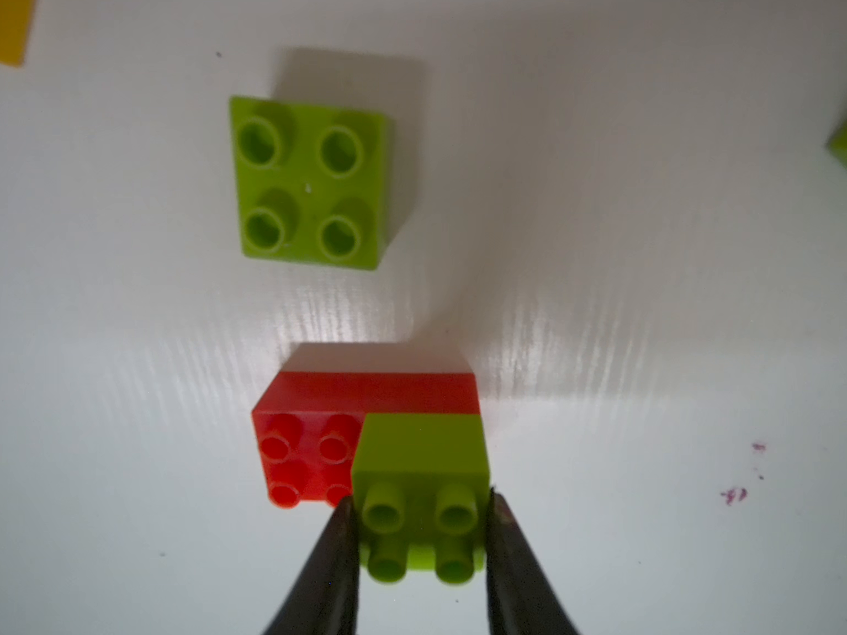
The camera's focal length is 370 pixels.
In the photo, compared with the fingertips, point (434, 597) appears lower.
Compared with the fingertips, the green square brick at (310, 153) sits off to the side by 2.5 centimetres left.
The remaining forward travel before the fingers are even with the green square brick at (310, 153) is 2.2 centimetres.
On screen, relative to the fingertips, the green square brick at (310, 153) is higher.
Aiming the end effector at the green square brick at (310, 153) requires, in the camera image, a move up.
